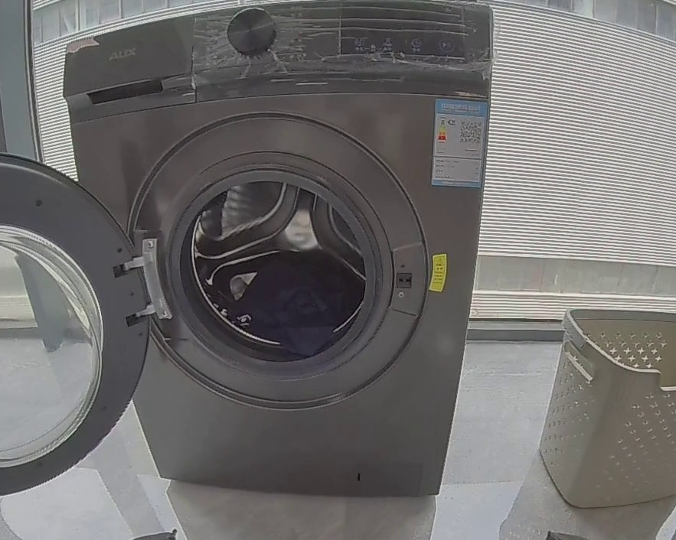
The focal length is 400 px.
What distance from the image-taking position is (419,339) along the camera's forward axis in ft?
1.903

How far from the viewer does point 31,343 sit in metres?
0.432

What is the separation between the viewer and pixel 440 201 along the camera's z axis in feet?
1.696

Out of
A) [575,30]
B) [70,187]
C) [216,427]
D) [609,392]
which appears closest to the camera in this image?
[70,187]

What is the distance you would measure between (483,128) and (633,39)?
3.727 ft

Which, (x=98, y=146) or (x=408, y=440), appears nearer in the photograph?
(x=98, y=146)

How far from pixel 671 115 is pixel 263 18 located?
4.698 ft

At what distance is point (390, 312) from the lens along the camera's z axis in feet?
1.888

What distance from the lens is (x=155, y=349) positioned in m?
0.621

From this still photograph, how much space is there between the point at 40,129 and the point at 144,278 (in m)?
1.189

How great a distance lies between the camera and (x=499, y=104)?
115.9 cm

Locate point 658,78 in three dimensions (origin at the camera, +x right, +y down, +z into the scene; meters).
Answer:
(1.074, -0.702, 1.073)

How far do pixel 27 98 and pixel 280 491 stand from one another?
155.2 centimetres

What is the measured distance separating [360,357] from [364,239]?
18.5 centimetres

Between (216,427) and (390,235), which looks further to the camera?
(216,427)

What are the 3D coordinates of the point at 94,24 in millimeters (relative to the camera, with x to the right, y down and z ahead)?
(-818, -865, 1143)

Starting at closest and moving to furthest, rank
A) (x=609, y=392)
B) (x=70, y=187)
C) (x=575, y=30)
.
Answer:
(x=70, y=187)
(x=609, y=392)
(x=575, y=30)

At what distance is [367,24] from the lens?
45.4 centimetres

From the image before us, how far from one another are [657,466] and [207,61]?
1.024 metres

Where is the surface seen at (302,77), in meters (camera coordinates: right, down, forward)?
(-0.044, -0.240, 0.477)

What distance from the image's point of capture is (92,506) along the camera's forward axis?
25.72 inches

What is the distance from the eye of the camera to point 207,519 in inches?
25.58

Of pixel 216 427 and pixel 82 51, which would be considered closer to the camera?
pixel 82 51
